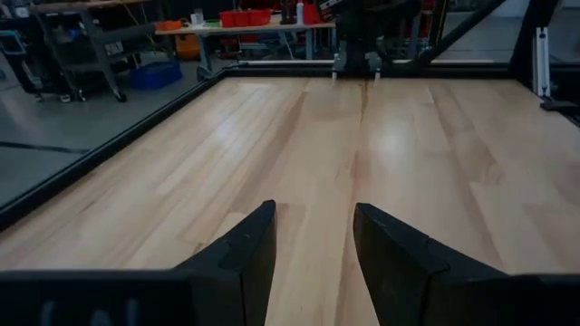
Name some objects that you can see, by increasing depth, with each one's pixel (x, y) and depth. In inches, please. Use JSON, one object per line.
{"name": "wooden workbench", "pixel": [477, 167], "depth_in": 15.2}
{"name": "red plastic bin", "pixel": [262, 16], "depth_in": 108.7}
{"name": "red plastic bin", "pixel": [227, 18], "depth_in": 109.1}
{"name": "orange object", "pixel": [167, 25], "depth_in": 118.6}
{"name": "gray utility cart", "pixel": [93, 54], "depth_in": 136.9}
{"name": "blue plastic bin", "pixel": [152, 75], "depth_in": 139.6}
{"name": "orange object", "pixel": [188, 46], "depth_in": 182.6}

